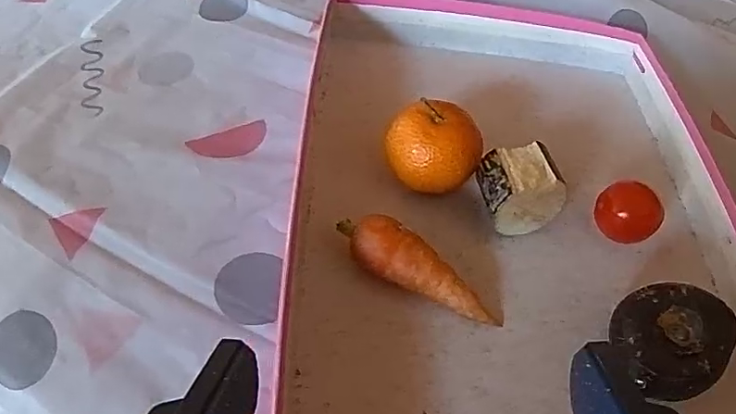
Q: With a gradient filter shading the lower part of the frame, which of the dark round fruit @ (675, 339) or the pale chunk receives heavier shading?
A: the dark round fruit
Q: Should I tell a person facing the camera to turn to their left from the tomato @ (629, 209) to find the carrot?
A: no
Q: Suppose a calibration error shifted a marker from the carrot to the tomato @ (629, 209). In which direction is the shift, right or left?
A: right
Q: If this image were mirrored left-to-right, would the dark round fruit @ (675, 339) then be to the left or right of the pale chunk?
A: left
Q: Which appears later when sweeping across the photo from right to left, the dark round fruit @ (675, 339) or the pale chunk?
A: the pale chunk
